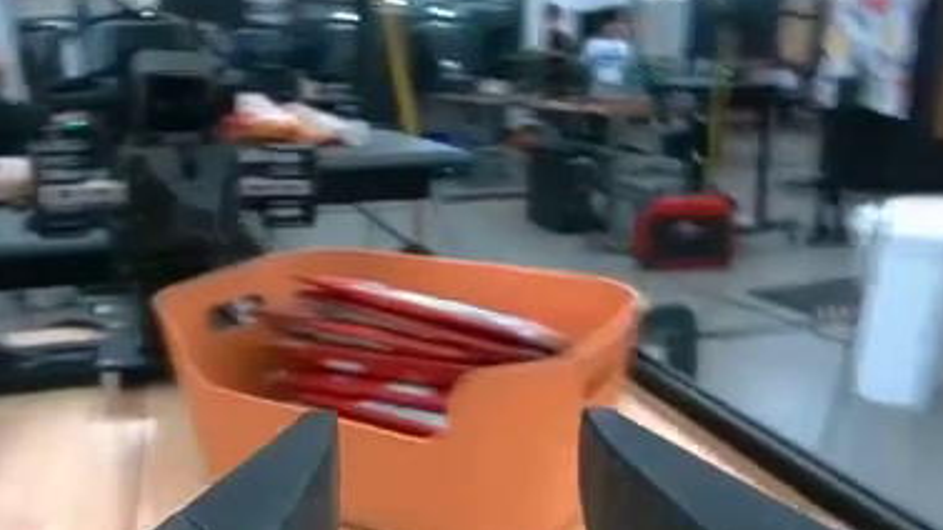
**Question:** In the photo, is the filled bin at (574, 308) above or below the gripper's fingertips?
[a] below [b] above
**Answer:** [b]

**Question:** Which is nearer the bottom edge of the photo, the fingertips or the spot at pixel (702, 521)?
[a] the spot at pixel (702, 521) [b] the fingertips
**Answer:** [a]

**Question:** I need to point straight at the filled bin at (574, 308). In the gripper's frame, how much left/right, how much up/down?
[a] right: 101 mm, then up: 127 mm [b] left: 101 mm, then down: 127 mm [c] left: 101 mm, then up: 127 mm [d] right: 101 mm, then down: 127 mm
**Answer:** [d]

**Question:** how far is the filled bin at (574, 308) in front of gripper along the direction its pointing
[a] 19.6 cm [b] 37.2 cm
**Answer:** [b]

